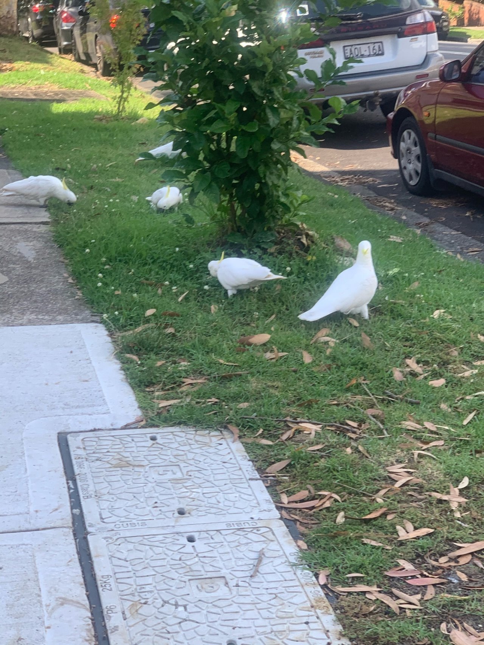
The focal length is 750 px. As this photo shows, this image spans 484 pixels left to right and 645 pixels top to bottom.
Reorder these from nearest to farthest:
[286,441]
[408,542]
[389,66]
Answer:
[408,542] → [286,441] → [389,66]

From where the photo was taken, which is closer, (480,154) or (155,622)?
(155,622)

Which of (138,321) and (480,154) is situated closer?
(138,321)

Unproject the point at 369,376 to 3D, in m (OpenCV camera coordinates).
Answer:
(0.67, 0.28, 3.95)

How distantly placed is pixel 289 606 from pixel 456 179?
5.21 metres

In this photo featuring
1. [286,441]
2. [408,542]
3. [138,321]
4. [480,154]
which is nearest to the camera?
[408,542]

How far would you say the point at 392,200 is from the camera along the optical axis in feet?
24.2

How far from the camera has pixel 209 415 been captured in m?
3.54

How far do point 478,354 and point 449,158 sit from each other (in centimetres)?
316

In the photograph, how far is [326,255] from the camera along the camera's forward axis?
5199mm

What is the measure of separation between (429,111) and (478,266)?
2.30 m

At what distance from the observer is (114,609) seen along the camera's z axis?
239 cm

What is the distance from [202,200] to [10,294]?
7.38 feet

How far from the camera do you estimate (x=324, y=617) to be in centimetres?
242

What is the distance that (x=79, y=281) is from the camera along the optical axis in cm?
504

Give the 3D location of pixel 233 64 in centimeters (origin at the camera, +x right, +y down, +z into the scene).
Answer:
(-5, -158, 462)

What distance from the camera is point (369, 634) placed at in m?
2.37

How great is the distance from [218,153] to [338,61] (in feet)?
15.2

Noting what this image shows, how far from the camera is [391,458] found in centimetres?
330

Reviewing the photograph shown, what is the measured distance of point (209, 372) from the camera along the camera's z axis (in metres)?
3.92

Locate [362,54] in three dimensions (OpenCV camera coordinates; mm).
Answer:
(1453, -3239, 9094)

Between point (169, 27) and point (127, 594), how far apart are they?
345 centimetres

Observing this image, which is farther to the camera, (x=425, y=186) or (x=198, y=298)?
(x=425, y=186)
